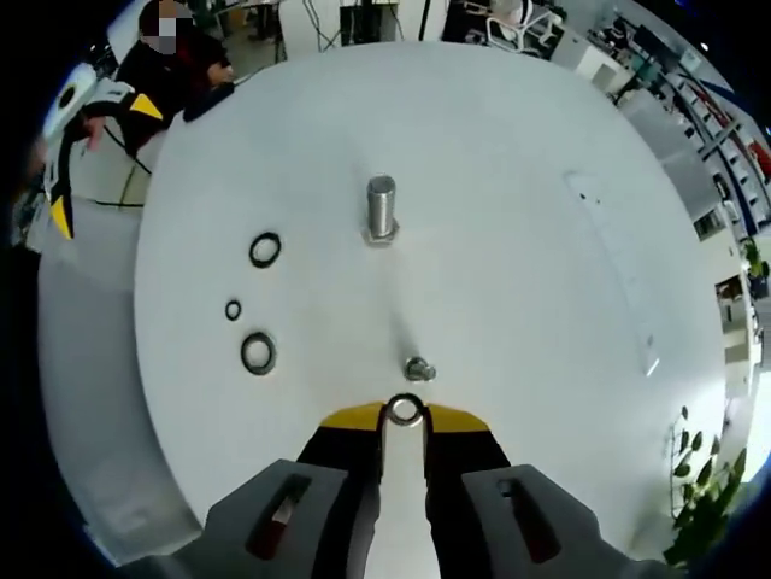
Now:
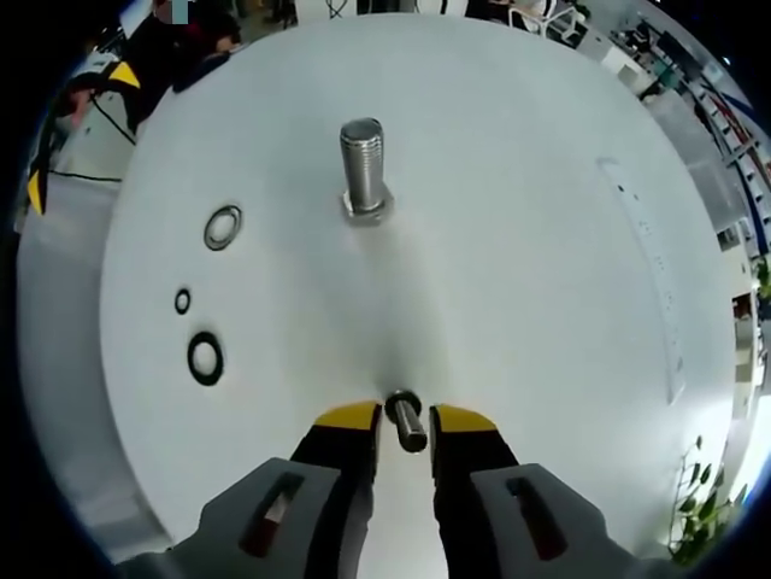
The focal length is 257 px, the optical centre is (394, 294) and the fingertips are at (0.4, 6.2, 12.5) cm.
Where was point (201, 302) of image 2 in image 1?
[249, 310]
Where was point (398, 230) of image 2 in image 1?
[404, 249]
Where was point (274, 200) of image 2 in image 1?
[306, 228]
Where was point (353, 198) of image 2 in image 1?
[371, 228]
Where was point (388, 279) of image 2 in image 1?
[400, 287]
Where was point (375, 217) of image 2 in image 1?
[387, 241]
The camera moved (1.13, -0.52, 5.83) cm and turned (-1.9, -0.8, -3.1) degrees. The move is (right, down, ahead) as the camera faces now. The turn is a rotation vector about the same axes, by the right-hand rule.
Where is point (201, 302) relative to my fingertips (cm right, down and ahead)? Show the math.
Match in image 1: (249, 310)
Lens distortion: too large to triangulate
Estimated depth ≈ 13.8 cm
Right of the camera ≈ -13.1 cm
Down from the camera ≈ 0.5 cm
Offset = (right, down, depth) - fingertips = (-13.1, 0.5, 13.8) - (0.4, 6.2, 12.5) = (-13.5, -5.7, 1.3) cm
Would the fingertips close on that exact spot? no
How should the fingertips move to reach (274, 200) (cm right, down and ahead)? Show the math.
Match in image 1: (306, 228)
Lens distortion: too large to triangulate
Estimated depth ≈ 15.4 cm
Right of the camera ≈ -8.2 cm
Down from the camera ≈ -6.5 cm
Offset = (right, down, depth) - fingertips = (-8.2, -6.5, 15.4) - (0.4, 6.2, 12.5) = (-8.6, -12.7, 2.9) cm
Would the fingertips close on that exact spot? no
